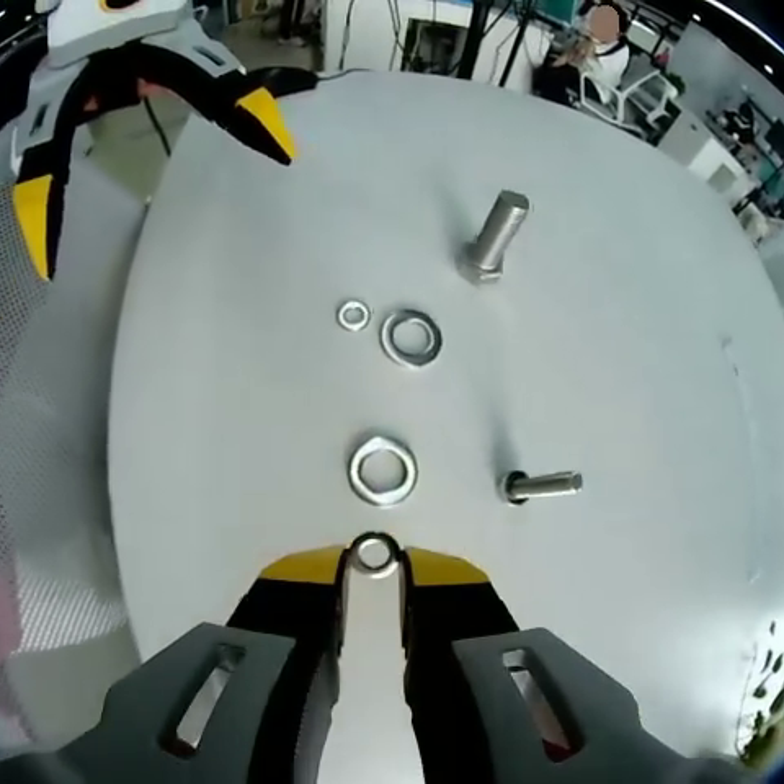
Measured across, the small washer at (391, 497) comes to three centimetres.
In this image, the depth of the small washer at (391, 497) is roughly seventeen centimetres.
